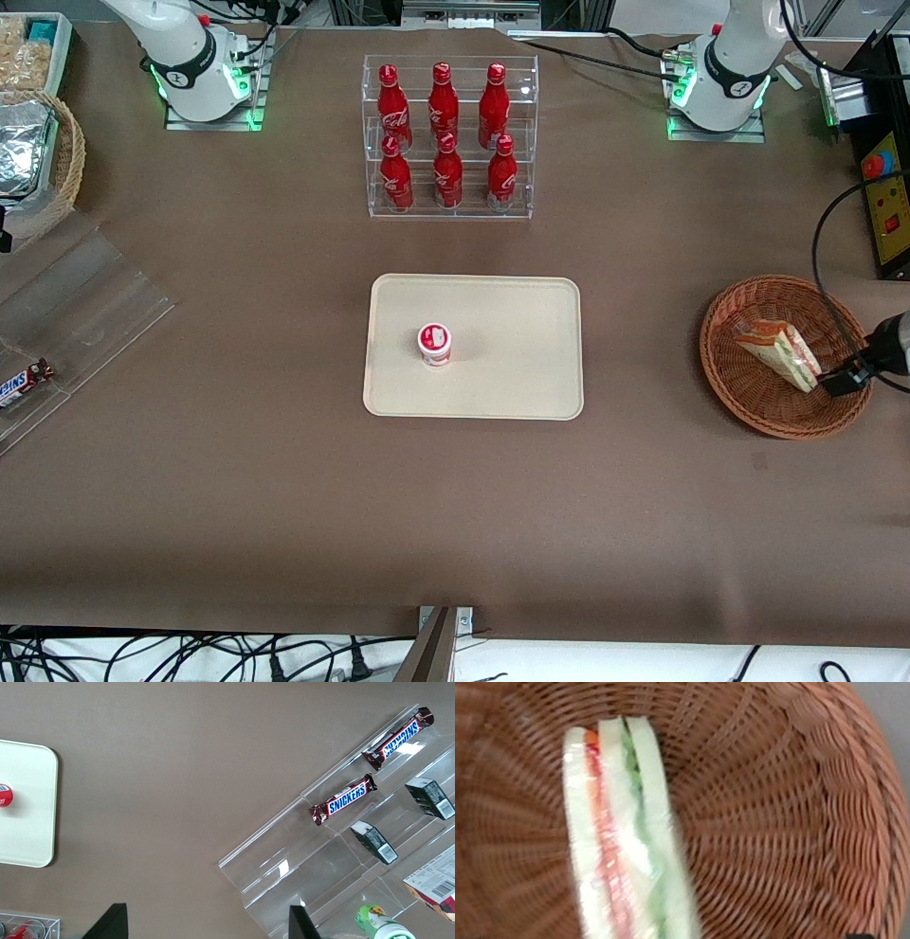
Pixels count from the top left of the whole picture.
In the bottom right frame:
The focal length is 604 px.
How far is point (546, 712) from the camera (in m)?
0.332
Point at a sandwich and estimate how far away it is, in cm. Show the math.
Pixel: (627, 870)
Edges: (573, 882), (686, 866)
Size in pixels = sqrt((686 - 573)^2 + (882 - 866)^2) = 114 px
True size: about 5.2 cm
Depth = focal length * true size / size in pixels = 604 * 5.2 / 114 = 27.6 cm
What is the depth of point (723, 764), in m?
0.336
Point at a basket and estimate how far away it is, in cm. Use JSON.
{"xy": [796, 795], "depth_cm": 33.2}
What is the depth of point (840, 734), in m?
0.280
